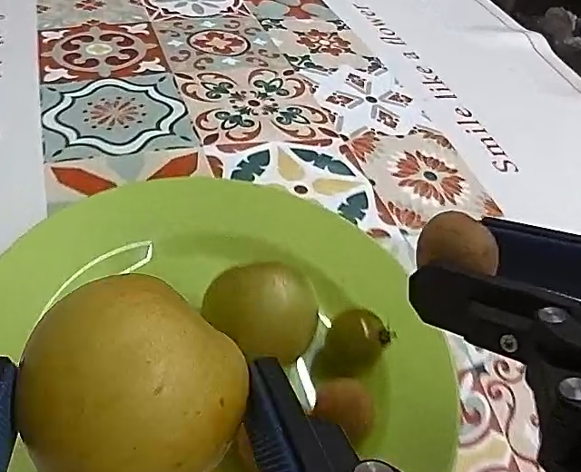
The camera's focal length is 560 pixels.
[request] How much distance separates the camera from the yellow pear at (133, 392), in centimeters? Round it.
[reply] roughly 9 cm
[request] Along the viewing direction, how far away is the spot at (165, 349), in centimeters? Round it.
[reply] roughly 10 cm
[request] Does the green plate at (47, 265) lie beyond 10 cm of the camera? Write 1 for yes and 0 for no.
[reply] 1
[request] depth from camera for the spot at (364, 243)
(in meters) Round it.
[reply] roughly 0.29 m
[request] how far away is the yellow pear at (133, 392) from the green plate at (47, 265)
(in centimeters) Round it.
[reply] roughly 17 cm
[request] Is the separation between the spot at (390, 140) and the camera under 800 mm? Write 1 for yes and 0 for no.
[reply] 1
